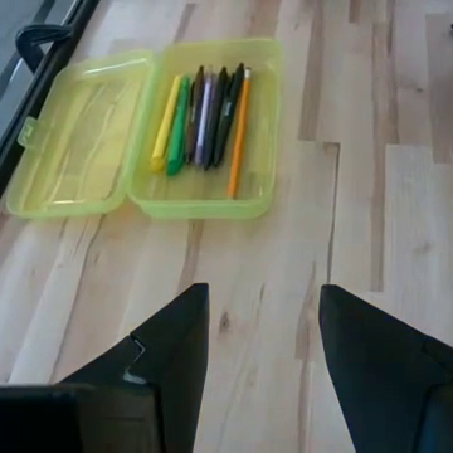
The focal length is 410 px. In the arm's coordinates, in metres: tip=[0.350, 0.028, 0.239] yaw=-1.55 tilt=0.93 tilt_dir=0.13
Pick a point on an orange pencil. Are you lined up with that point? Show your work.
Orange pencil: pixel (247, 73)
Spot straight below the gripper: (286, 423)
Offset right in the image ≈ -0.016 m
Offset up in the image ≈ 0.361 m
Image right, in the arm's axes = (cos(yaw), sin(yaw)) = (cos(-1.55), sin(-1.55)) = (0.021, -1.000)
Image up, in the arm's axes = (-sin(yaw), cos(yaw)) = (1.000, 0.021)
Move = offset right · image right + offset up · image up = -0.016 · (0.021, -1.000) + 0.361 · (1.000, 0.021) = (0.361, 0.024) m
Target = tip + move = (0.350, 0.028) + (0.361, 0.024) = (0.711, 0.052) m
Distance to move = √(0.361² + 0.024²) = 0.362 m
Lined up (within 0.02 m)? 0.362 ≥ 0.02, so no
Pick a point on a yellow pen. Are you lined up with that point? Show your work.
Yellow pen: pixel (157, 155)
Spot straight below the gripper: (286, 423)
Offset right in the image ≈ -0.115 m
Offset up in the image ≈ 0.257 m
Image right, in the arm's axes = (cos(yaw), sin(yaw)) = (cos(-1.55), sin(-1.55)) = (0.021, -1.000)
Image up, in the arm's axes = (-sin(yaw), cos(yaw)) = (1.000, 0.021)
Move = offset right · image right + offset up · image up = -0.115 · (0.021, -1.000) + 0.257 · (1.000, 0.021) = (0.255, 0.120) m
Target = tip + move = (0.350, 0.028) + (0.255, 0.120) = (0.605, 0.148) m
Distance to move = √(0.255² + 0.120²) = 0.282 m
Lined up (within 0.02 m)? 0.282 ≥ 0.02, so no
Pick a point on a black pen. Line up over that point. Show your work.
Black pen: pixel (230, 101)
Spot straight below the gripper: (286, 423)
Offset right in the image ≈ -0.035 m
Offset up in the image ≈ 0.320 m
Image right, in the arm's axes = (cos(yaw), sin(yaw)) = (cos(-1.55), sin(-1.55)) = (0.021, -1.000)
Image up, in the arm's axes = (-sin(yaw), cos(yaw)) = (1.000, 0.021)
Move = offset right · image right + offset up · image up = -0.035 · (0.021, -1.000) + 0.320 · (1.000, 0.021) = (0.319, 0.042) m
Target = tip + move = (0.350, 0.028) + (0.319, 0.042) = (0.669, 0.070) m
Distance to move = √(0.319² + 0.042²) = 0.322 m
Lined up before moving (within 0.02 m)? 0.322 ≥ 0.02, so no
